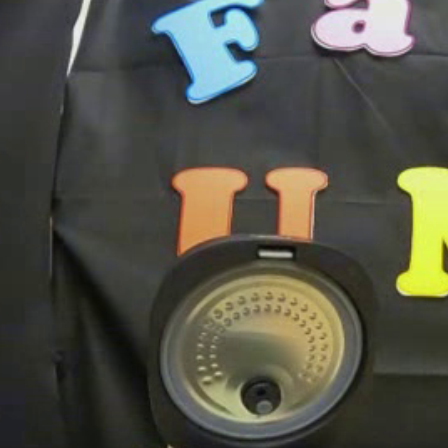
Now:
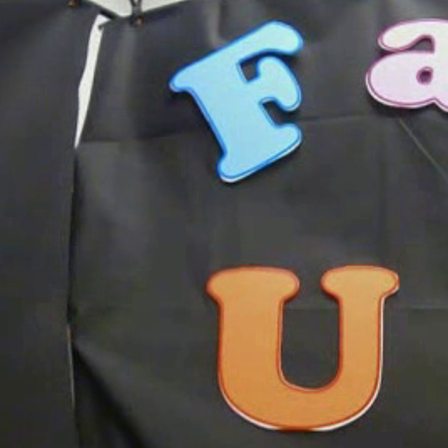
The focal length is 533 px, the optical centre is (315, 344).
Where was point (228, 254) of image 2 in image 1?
[190, 157]
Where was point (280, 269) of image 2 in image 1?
[232, 169]
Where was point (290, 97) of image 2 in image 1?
[249, 40]
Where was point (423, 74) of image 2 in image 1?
[357, 26]
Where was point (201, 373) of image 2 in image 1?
[162, 251]
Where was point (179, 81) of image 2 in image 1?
[159, 25]
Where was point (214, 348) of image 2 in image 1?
[175, 230]
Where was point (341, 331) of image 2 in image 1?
[280, 218]
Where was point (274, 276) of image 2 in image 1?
[227, 174]
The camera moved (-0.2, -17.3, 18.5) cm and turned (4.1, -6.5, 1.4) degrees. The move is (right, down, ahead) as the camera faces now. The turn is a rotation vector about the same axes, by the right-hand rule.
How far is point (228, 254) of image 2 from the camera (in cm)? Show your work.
Same point in image 1: (190, 157)
Lens distortion: too large to triangulate
Depth by eye ≈ 83.8 cm
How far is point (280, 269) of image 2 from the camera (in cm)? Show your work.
Same point in image 1: (232, 169)
Lens distortion: too large to triangulate
Depth by eye ≈ 82.0 cm
